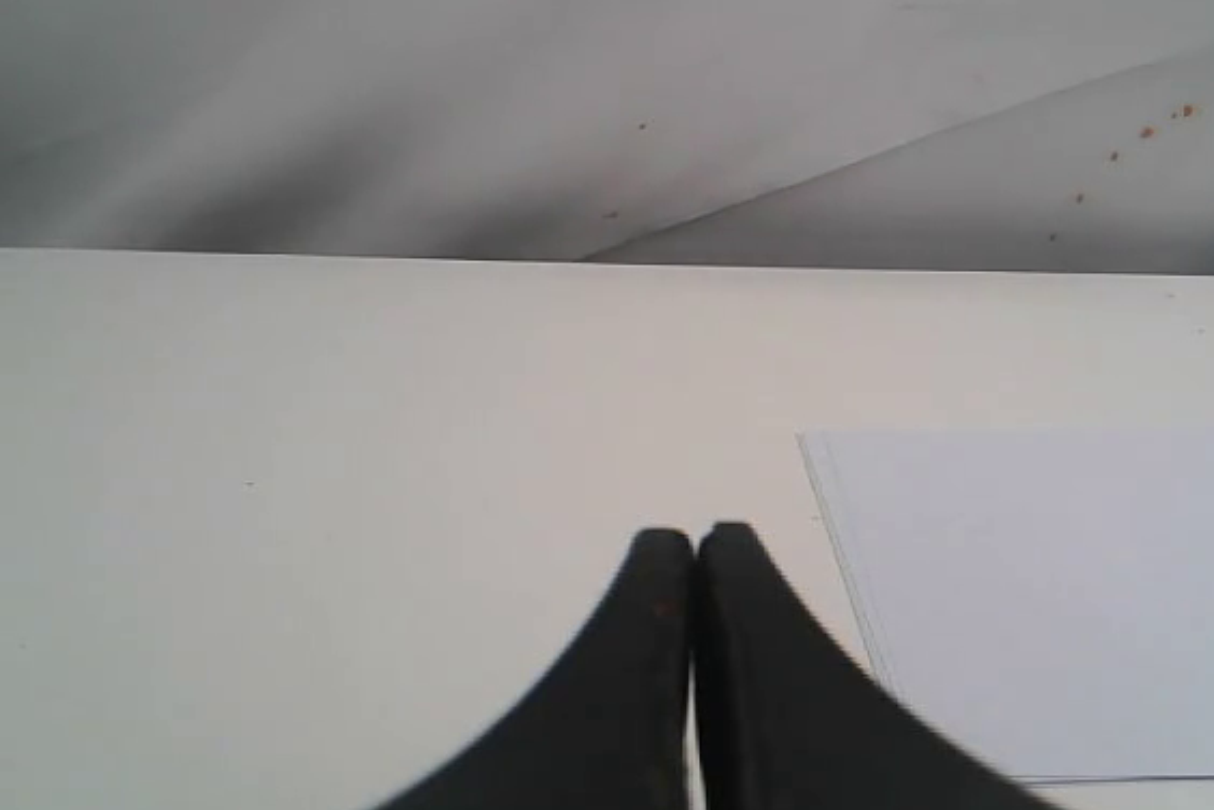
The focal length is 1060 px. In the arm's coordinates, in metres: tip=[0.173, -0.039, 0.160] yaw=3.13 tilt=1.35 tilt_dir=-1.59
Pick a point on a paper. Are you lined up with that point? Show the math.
Paper: at (1118, 593)
Spot straight below the gripper: below the picture
Offset right in the picture ≈ 0.193 m
Offset up in the picture ≈ 0.238 m
Picture right, in the arm's axes = (cos(yaw), sin(yaw)) = (cos(3.13), sin(3.13)) = (-1.000, 0.012)
Picture up, in the arm's axes = (-sin(yaw), cos(yaw)) = (-0.012, -1.000)
Move = offset right × picture right + offset up × picture up = 0.193 × (-1.000, 0.012) + 0.238 × (-0.012, -1.000) = (-0.196, -0.236) m
Goal = tip + move = (0.173, -0.039) + (-0.196, -0.236) = (-0.023, -0.275) m
Length of the move = √((-0.196)² + (-0.236)²) = 0.307 m
Lined up (within 0.02 m)? 0.307 ≥ 0.02, so no
